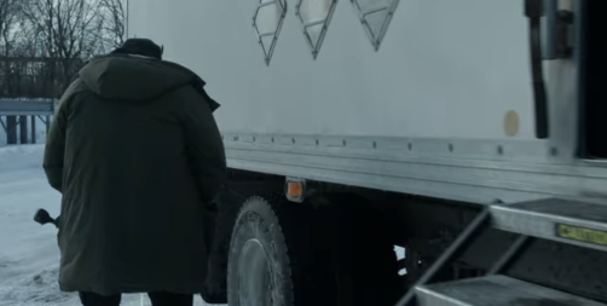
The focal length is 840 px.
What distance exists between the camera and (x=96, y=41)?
4316cm

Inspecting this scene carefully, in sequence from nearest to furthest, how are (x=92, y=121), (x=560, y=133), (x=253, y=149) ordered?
(x=560, y=133), (x=92, y=121), (x=253, y=149)

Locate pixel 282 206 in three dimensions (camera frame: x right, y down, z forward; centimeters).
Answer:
(-11, 26, 415)

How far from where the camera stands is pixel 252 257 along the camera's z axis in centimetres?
453

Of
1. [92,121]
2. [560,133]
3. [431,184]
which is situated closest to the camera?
[560,133]

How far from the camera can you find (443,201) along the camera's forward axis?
3268 millimetres

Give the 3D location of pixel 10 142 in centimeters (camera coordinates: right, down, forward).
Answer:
(-1101, -41, 3091)

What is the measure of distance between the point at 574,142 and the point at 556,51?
0.24 metres

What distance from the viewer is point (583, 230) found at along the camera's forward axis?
6.39 ft

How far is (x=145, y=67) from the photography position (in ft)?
11.2

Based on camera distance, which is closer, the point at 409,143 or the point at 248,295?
the point at 409,143

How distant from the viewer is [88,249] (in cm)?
333

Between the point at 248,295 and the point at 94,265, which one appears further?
the point at 248,295

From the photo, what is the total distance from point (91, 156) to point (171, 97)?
16.0 inches

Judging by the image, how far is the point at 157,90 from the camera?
11.1 feet

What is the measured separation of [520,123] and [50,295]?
5216 mm

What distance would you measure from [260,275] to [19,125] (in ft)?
95.5

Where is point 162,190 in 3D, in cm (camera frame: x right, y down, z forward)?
(-58, 15, 341)

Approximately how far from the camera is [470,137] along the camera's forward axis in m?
2.60

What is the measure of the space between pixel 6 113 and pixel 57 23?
1635 centimetres

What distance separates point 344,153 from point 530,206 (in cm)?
129

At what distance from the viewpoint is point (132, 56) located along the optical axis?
3.50 metres
